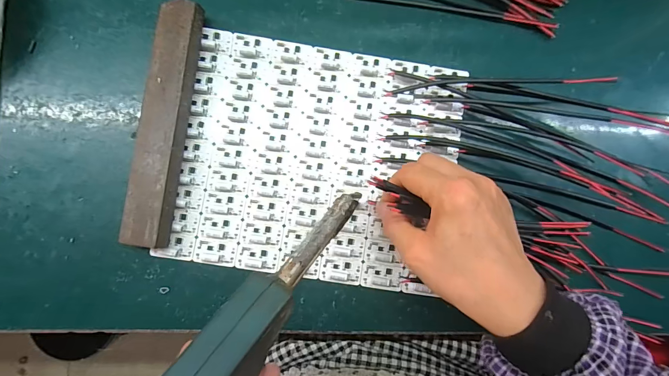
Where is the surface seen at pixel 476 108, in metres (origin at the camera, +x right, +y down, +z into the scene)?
(0.126, -0.071, 0.298)

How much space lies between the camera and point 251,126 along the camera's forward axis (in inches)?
11.42

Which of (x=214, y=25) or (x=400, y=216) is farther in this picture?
(x=214, y=25)

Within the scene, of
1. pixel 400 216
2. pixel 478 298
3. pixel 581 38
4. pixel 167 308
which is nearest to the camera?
pixel 478 298

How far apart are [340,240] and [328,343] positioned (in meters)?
0.120

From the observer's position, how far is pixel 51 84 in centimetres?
28.6

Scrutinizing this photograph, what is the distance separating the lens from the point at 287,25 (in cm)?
30.0

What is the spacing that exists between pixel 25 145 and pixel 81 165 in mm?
47

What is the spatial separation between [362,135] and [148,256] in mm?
206

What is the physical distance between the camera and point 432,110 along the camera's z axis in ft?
0.976

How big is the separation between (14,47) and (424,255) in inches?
14.77

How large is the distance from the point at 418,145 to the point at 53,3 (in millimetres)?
342

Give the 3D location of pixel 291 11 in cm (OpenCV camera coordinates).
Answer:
(-3.8, -15.8, 30.2)

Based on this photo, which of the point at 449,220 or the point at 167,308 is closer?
the point at 449,220

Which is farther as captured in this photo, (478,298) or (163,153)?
(163,153)

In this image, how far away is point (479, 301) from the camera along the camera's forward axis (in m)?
0.200

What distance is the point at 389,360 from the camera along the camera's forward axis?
317mm

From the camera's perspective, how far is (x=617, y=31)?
31.1 centimetres

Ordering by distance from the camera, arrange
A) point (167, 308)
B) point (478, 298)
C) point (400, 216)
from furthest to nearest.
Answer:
point (167, 308)
point (400, 216)
point (478, 298)

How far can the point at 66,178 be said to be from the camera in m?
0.280

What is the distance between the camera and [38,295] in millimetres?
269

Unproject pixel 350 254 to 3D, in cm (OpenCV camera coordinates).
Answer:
(1.4, 5.6, 28.4)

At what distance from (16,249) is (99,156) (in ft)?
0.314
